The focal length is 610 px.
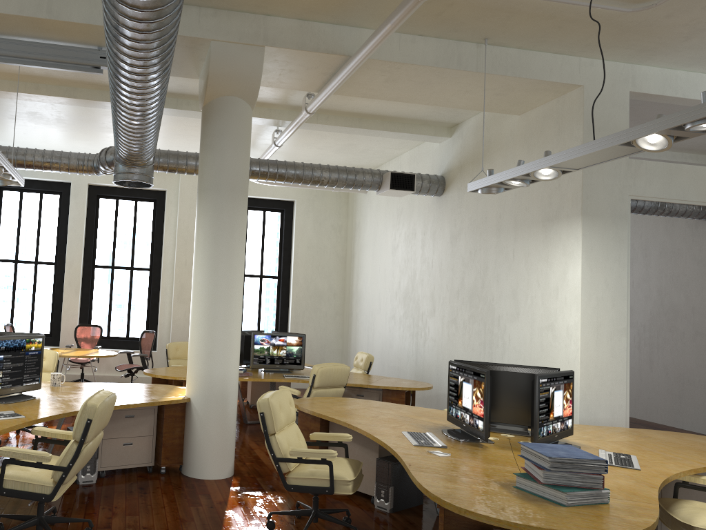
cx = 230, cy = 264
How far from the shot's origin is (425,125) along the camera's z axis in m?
8.97

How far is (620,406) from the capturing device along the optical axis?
624 cm

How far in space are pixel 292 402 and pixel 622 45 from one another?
192 inches

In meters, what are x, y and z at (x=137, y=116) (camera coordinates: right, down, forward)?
(-0.85, -1.35, 5.57)

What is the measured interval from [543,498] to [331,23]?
14.9ft

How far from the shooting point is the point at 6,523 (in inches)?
174

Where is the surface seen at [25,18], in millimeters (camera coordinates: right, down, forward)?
(-1857, -2225, 5519)

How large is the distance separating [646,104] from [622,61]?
1.62m

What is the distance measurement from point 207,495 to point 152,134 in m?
3.59

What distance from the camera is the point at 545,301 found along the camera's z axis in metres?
6.77

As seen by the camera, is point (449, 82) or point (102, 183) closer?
point (449, 82)

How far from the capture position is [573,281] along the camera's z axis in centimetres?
635

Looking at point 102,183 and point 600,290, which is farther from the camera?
point 102,183

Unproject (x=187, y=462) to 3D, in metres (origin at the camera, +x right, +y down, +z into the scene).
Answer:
(-0.41, 1.89, 5.88)

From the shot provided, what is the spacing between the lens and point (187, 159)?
27.8ft

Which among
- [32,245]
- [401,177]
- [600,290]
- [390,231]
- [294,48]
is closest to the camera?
[294,48]

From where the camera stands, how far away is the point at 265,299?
69.5ft

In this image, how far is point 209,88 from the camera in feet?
19.5

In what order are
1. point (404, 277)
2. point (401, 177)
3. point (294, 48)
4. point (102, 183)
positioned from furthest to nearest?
point (102, 183) > point (404, 277) > point (401, 177) > point (294, 48)

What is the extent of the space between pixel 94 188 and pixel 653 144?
400 inches

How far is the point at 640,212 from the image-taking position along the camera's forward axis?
9720 millimetres

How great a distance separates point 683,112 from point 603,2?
2.18m

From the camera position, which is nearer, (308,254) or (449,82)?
(449,82)
